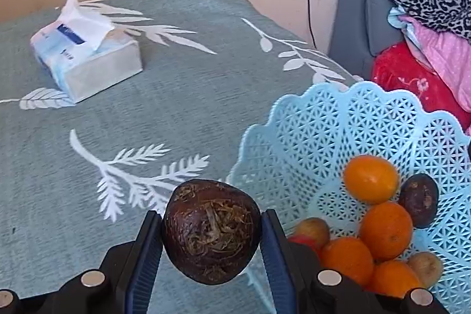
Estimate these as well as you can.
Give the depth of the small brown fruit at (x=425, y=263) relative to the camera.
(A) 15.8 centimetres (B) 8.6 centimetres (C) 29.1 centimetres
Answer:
A
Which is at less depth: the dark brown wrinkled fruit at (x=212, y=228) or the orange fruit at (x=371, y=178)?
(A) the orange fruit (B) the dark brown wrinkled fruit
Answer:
B
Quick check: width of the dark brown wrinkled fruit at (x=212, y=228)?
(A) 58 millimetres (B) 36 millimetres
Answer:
B
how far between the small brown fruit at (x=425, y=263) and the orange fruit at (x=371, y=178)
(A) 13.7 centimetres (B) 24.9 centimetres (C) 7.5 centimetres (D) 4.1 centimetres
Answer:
C
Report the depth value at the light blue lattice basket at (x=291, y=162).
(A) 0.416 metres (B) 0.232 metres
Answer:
B
